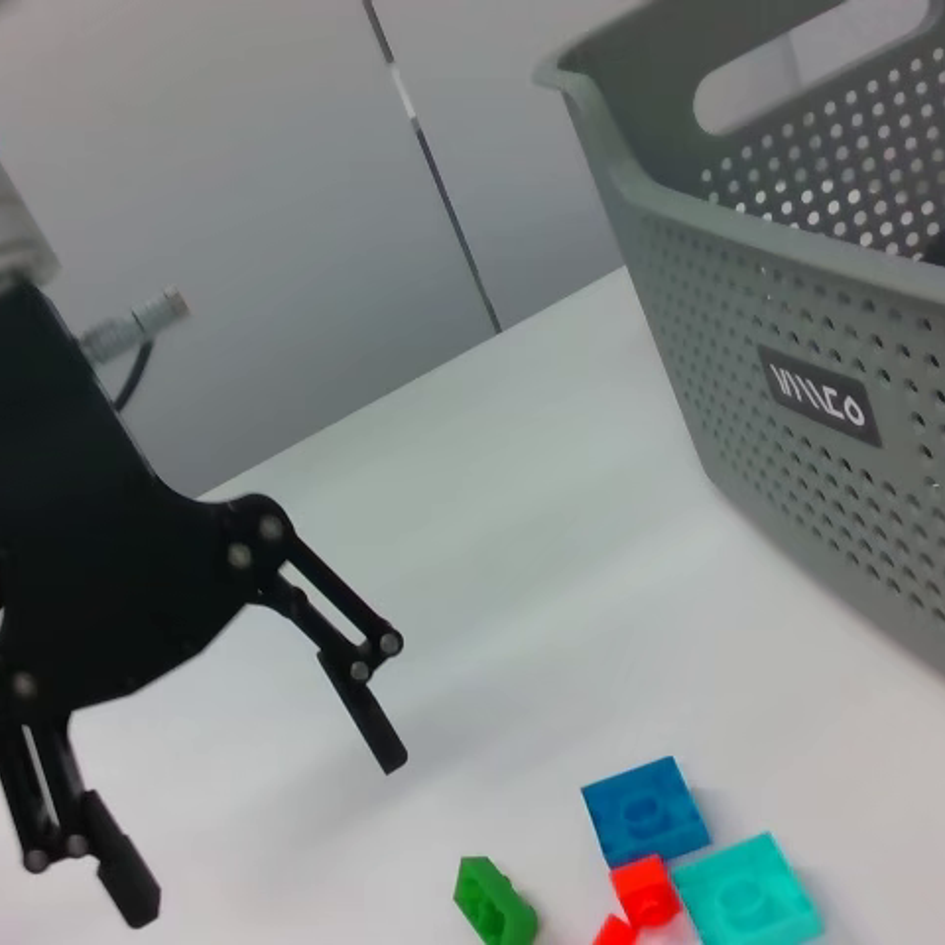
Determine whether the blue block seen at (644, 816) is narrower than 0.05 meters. yes
